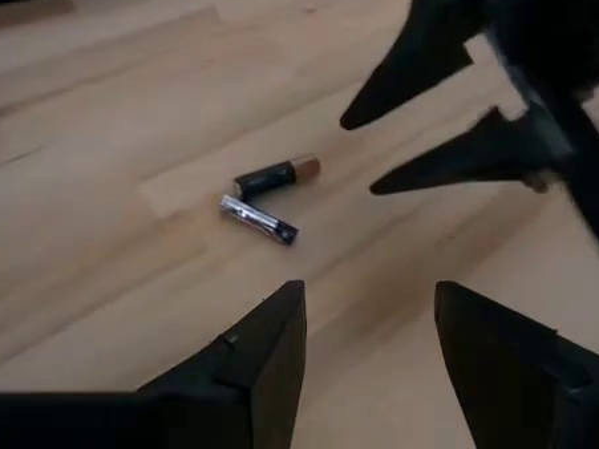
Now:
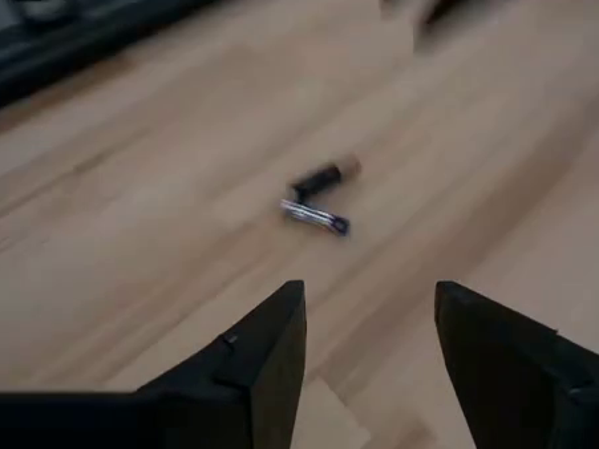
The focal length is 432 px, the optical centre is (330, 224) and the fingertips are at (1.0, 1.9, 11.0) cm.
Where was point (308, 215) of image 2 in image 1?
[252, 217]
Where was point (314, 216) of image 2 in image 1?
[258, 219]
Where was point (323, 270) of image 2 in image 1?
[265, 277]
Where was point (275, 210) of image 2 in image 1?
[214, 205]
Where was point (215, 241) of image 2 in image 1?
[139, 228]
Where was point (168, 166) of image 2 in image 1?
[90, 135]
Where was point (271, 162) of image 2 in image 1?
[216, 150]
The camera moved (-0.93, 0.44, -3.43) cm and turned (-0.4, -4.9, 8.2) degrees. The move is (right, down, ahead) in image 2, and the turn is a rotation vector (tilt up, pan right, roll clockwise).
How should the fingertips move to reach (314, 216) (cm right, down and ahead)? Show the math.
Same point in image 1: (258, 219)
Lens distortion: small
With the camera's turn undone = (258, 219) rotated by (0.4, 4.9, -8.2) degrees = (295, 224)
Parallax in x = 295 - 314 = -19 px
Pixels from centre = 295 - 330 = -35 px
Depth = (focal length · move right - pixels from centre · move ahead) / parallax = (432 · (-0.93) - (-35) · (-3.43)) / (-19) = (-401.76 - 120.05) / (-19) = -521.81 / (-19) = 27.5 cm
Right of the camera = (x - centre x) · depth / focal length = (314 - 330) · 27.5 / 432 = -1.0 cm
Down from the camera = (y - centre y) · depth / focal length = (216 - 224) · 27.5 / 432 = -0.5 cm
Offset = (right, down, depth) - fingertips = (-1.0, -0.5, 27.5) - (1.0, 1.9, 11.0) = (-2.0, -2.4, 16.5) cm
Would closing now pinch that exact spot? no
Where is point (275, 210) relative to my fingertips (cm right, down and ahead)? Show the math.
Same point in image 1: (214, 205)
Lens distortion: small
With the camera's turn undone = (214, 205) rotated by (0.4, 4.9, -8.2) degrees = (251, 216)
Parallax in x = 251 - 275 = -24 px
Pixels from centre = 251 - 330 = -79 px
Depth = (focal length · move right - pixels from centre · move ahead) / parallax = (432 · (-0.93) - (-79) · (-3.43)) / (-24) = (-401.76 - 270.97) / (-24) = -672.73 / (-24) = 28.0 cm
Right of the camera = (x - centre x) · depth / focal length = (275 - 330) · 28.0 / 432 = -3.6 cm
Down from the camera = (y - centre y) · depth / focal length = (210 - 224) · 28.0 / 432 = -0.9 cm
Offset = (right, down, depth) - fingertips = (-3.6, -0.9, 28.0) - (1.0, 1.9, 11.0) = (-4.6, -2.8, 17.0) cm
Would closing now pinch that exact spot? no
